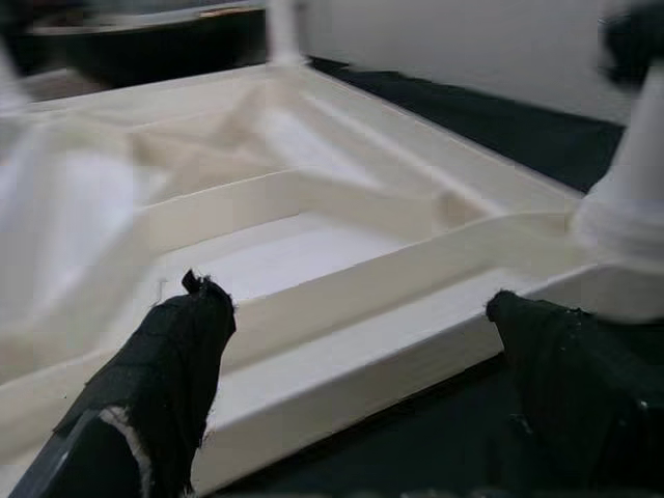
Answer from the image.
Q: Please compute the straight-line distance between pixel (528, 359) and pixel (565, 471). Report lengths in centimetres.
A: 2.2 centimetres
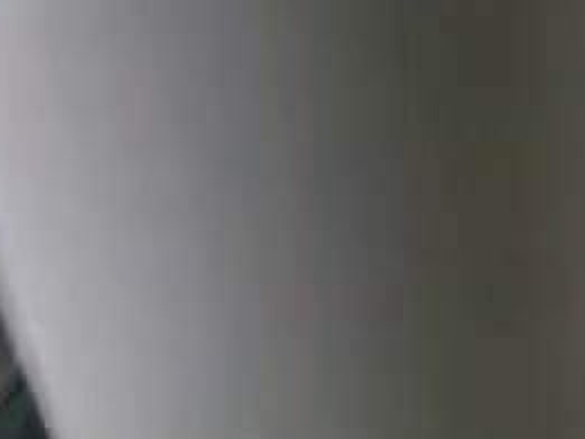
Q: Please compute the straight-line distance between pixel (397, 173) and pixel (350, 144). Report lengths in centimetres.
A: 0.3 centimetres
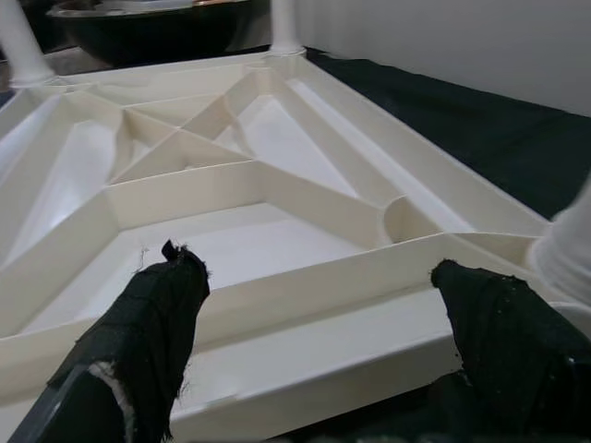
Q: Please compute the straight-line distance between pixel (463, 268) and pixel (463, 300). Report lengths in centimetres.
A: 0.9 centimetres
